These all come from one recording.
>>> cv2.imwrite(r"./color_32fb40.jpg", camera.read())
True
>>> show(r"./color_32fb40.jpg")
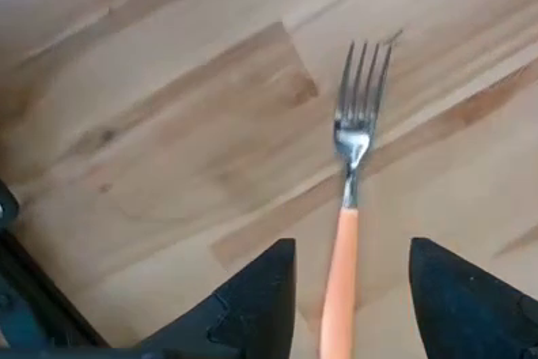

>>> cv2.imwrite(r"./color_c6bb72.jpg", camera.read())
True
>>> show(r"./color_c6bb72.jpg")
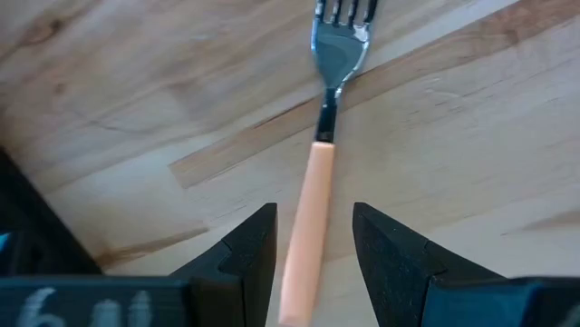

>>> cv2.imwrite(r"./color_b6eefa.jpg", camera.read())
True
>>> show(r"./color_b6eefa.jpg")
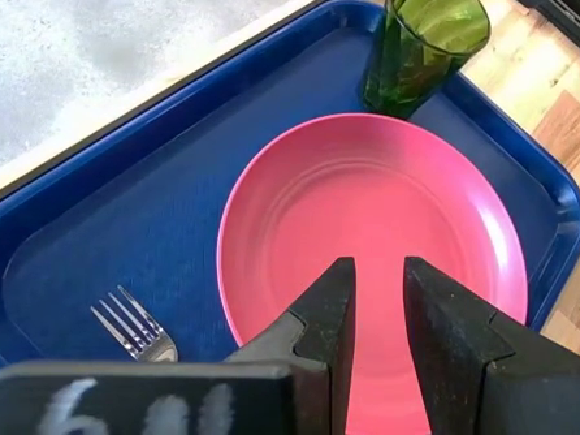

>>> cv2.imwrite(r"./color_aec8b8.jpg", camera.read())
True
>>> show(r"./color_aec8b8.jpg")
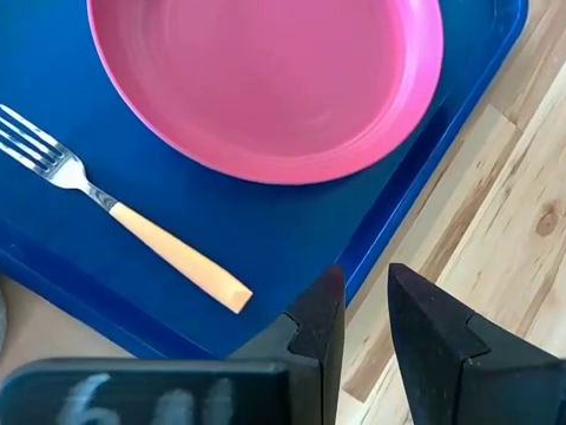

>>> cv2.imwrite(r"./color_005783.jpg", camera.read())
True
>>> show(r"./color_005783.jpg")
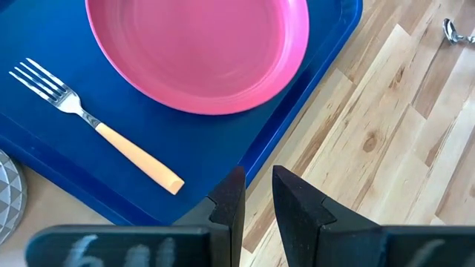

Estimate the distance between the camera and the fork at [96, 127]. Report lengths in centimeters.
25.3 cm
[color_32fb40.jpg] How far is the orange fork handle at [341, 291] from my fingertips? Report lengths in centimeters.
16.7 cm
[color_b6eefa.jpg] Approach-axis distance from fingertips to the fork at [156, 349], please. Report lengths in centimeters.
13.6 cm
